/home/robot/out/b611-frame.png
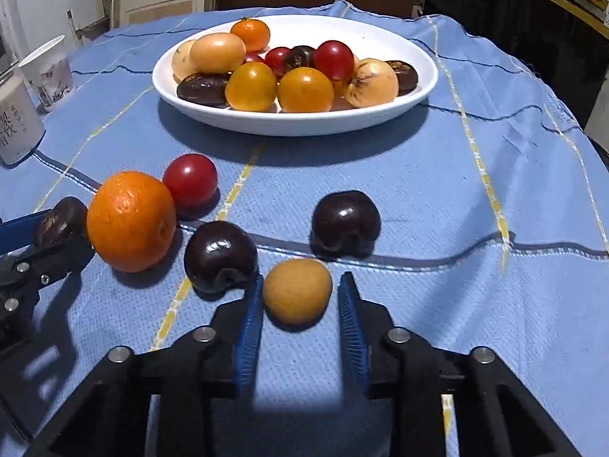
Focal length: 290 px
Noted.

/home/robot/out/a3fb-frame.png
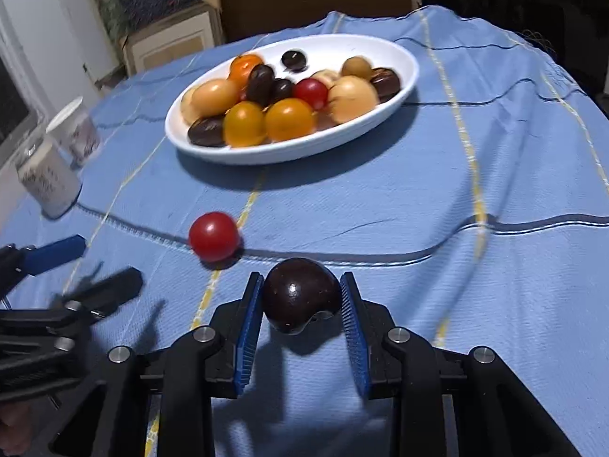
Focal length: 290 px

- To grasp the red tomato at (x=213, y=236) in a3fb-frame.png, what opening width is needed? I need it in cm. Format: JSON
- {"estimate_cm": 3.3}
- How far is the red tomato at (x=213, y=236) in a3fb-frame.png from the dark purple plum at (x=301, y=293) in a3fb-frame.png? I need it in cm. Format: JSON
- {"estimate_cm": 7.7}
